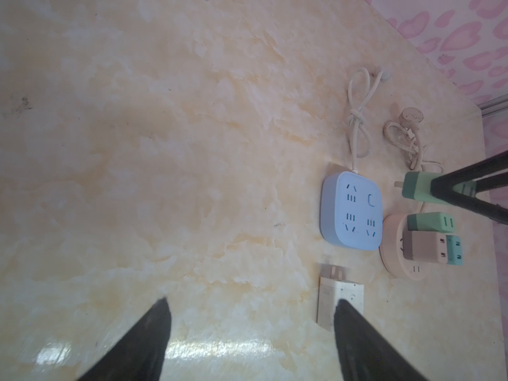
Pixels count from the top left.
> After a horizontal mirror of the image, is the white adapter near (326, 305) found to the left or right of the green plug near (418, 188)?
right
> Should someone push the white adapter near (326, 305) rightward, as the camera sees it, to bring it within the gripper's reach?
no
